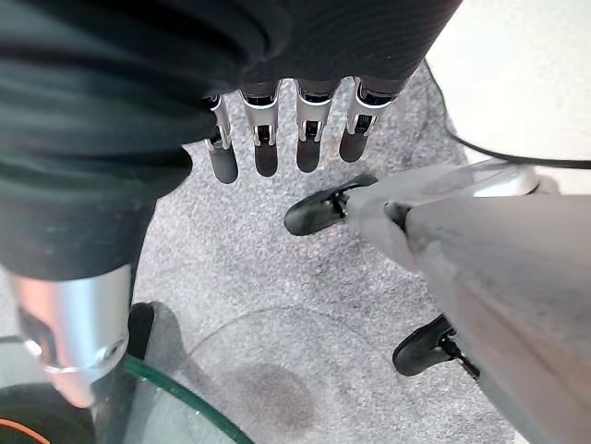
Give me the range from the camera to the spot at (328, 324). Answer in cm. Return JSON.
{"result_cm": 63.0}
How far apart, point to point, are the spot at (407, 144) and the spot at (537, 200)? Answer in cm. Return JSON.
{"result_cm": 48.5}
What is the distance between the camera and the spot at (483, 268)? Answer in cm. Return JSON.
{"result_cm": 10.4}
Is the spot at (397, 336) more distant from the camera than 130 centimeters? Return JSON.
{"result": false}
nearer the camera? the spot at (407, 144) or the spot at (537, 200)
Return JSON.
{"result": "spot at (537, 200)"}
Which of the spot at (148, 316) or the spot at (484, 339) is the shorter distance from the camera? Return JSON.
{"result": "spot at (484, 339)"}
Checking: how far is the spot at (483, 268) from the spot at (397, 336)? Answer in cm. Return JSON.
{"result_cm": 58.1}
